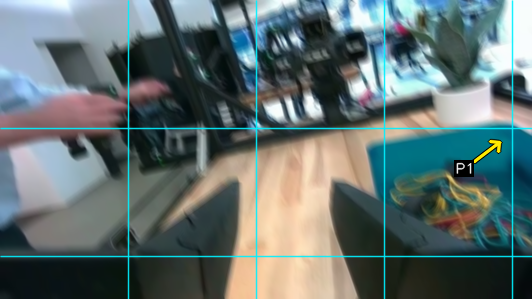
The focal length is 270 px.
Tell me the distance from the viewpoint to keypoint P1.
37.0 centimeters.

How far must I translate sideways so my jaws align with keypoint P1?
31.4 centimeters right.

